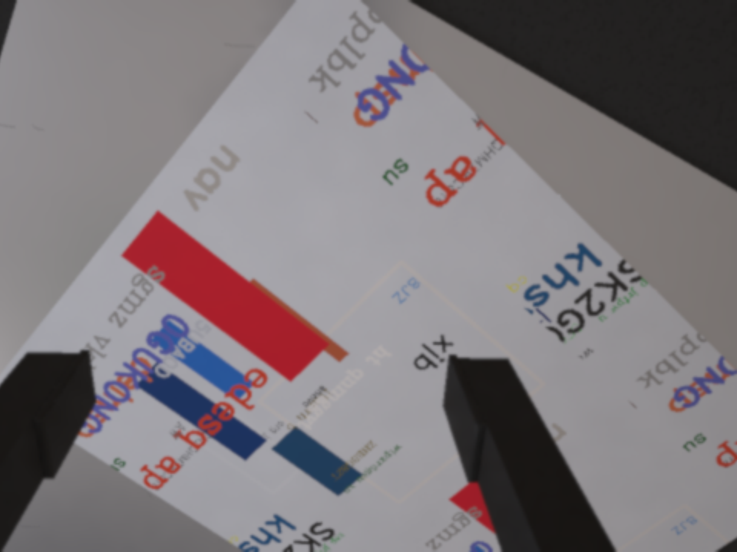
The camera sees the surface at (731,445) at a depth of 27.8 centimetres.
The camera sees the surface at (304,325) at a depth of 24.4 centimetres.
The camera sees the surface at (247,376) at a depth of 25.2 centimetres.
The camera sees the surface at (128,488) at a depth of 27.3 centimetres.
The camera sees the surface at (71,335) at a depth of 24.1 centimetres.
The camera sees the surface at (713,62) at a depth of 21.6 centimetres.
